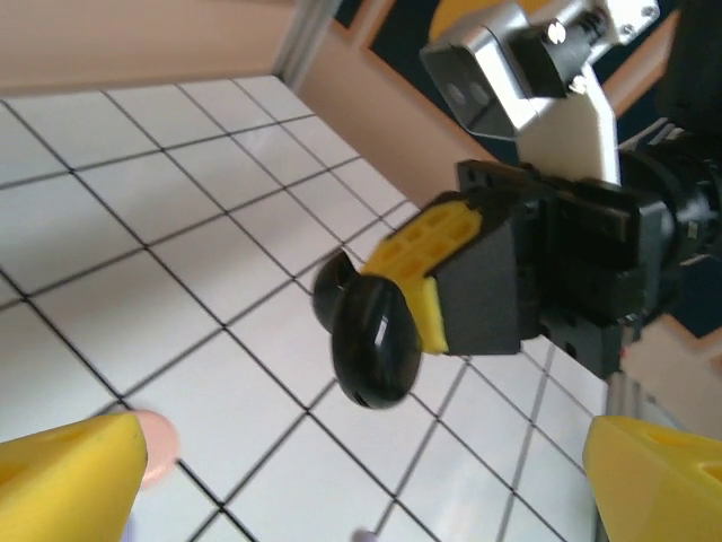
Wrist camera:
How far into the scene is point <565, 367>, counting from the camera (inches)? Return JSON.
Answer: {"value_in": 24.4}
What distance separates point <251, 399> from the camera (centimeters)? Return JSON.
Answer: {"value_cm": 35.2}
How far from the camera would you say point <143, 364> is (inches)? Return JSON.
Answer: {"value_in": 12.8}
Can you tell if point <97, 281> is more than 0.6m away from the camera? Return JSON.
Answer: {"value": false}
